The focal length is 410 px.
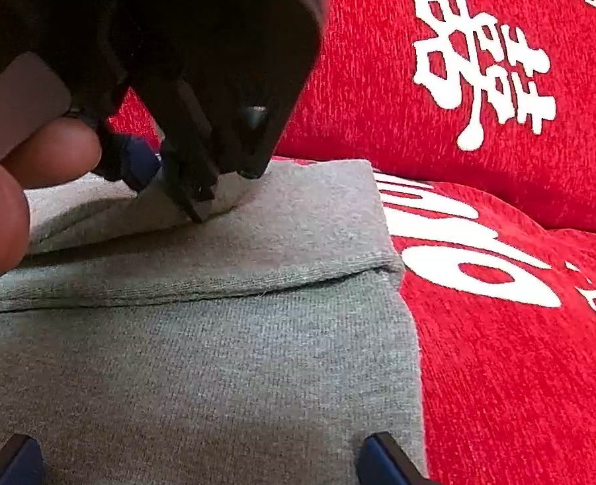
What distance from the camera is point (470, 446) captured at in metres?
0.121

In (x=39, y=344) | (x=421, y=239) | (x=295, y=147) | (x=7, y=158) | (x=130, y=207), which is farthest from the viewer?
(x=295, y=147)

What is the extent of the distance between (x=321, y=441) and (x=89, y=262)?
0.120 metres

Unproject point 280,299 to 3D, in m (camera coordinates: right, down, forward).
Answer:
(-0.007, 0.023, 0.164)

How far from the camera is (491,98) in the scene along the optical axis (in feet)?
1.206

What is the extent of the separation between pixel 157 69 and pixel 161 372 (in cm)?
9.9

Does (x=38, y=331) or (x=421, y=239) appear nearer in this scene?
(x=38, y=331)

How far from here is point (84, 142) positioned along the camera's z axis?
72 millimetres

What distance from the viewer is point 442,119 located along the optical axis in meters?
0.375

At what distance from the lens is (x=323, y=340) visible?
14.5cm

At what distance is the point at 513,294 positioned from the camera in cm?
22.2

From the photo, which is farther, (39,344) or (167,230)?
(167,230)

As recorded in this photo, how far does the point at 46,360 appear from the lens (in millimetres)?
120

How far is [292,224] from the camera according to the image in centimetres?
20.9

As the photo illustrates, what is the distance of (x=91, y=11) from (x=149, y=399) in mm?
109

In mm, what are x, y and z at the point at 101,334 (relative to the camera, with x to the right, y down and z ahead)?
(-72, 33, 135)

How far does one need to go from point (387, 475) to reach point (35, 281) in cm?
14.9

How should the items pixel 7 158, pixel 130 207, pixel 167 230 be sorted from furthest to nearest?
pixel 167 230, pixel 130 207, pixel 7 158

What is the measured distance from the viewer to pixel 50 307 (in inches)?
5.59

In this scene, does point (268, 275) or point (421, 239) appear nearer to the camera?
point (268, 275)

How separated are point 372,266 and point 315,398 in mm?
69

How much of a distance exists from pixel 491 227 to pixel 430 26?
20.0 cm

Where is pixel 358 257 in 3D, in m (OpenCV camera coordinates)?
(0.026, 0.006, 0.174)
